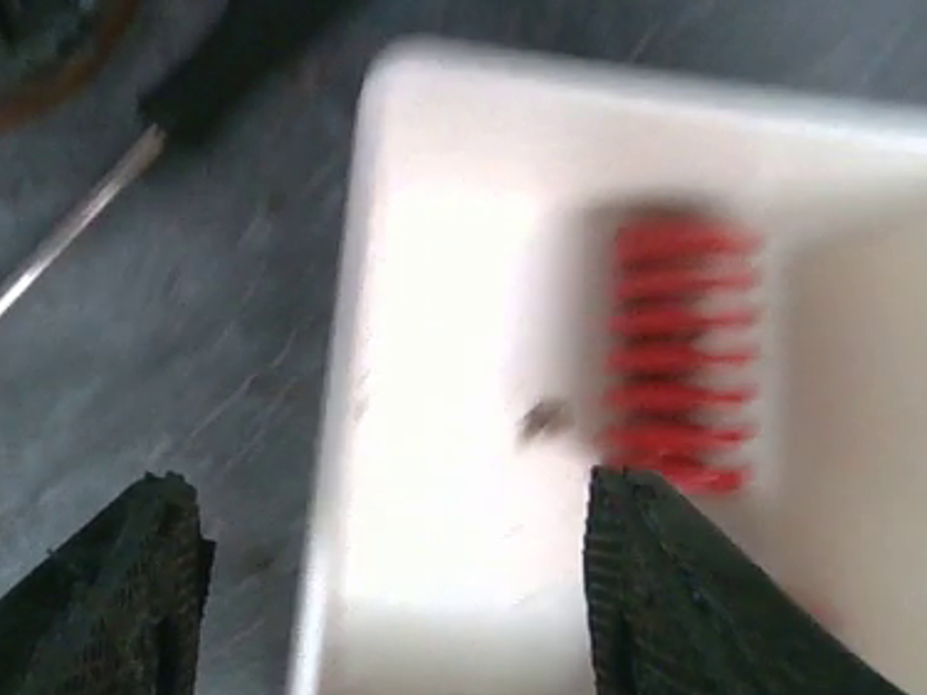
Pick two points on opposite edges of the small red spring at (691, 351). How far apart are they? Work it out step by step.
True size ≈ 2.9 cm
Opposite edges: (613, 348), (754, 354)
Size in pixels = √((754 - 613)² + (354 - 348)²) = 141 px
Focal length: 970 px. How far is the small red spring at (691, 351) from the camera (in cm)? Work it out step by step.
Depth = focal length · true size / size in pixels = 970 · 2.9 / 141 = 20.0 cm
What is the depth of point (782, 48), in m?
0.23
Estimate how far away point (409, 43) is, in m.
0.22
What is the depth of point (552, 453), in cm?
20.4
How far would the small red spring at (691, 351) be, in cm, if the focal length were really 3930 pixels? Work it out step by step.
Depth = focal length · true size / size in pixels = 3930 · 2.9 / 141 = 80.8 cm
